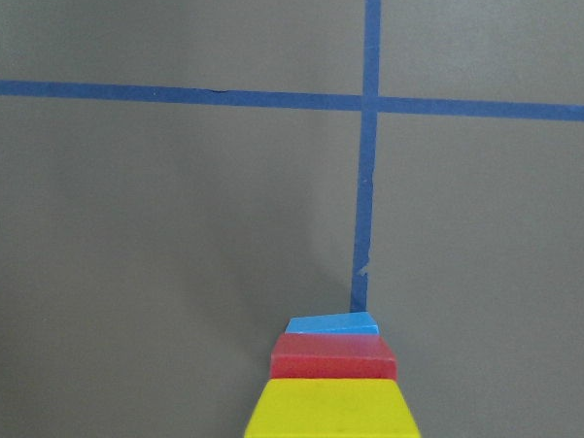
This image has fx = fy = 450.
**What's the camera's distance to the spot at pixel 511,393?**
0.272 m

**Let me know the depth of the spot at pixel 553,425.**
0.269 m

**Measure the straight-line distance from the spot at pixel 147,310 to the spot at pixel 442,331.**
0.185 m

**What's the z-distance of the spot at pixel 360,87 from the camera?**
0.286 m

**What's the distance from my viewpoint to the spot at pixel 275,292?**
0.282 m

